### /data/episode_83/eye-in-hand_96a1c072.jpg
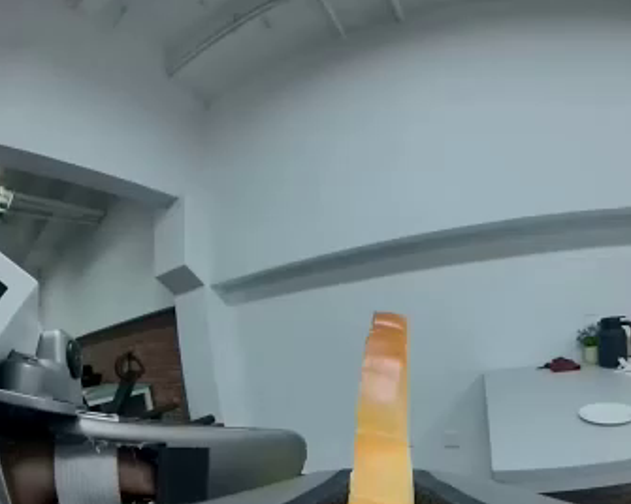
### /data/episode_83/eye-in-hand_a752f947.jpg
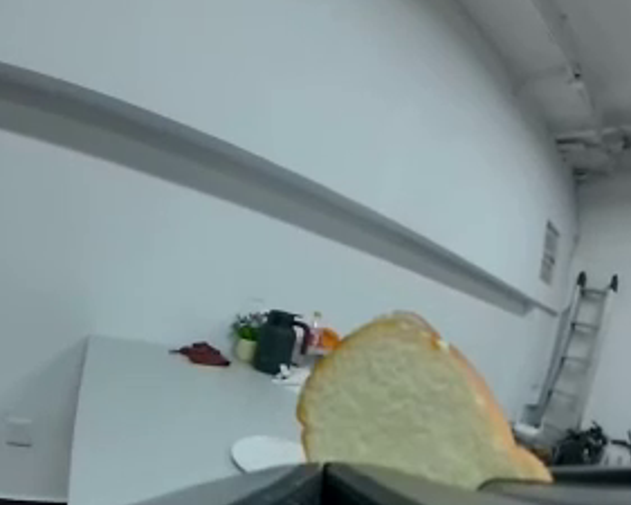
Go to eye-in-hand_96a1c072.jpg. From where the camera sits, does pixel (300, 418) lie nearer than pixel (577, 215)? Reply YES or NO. NO
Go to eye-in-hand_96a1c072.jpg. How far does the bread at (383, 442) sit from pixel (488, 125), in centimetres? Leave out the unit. 157.3
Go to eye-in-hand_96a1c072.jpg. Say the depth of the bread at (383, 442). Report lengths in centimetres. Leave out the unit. 8.9
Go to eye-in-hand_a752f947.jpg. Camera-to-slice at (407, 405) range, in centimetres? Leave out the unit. 14.6
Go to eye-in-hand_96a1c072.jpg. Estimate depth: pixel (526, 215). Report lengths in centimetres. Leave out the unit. 105.6
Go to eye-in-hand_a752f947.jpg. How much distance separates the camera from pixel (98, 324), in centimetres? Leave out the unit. 91.9
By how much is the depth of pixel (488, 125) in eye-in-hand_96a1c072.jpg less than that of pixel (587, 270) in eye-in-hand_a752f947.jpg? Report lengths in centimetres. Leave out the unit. 179.4
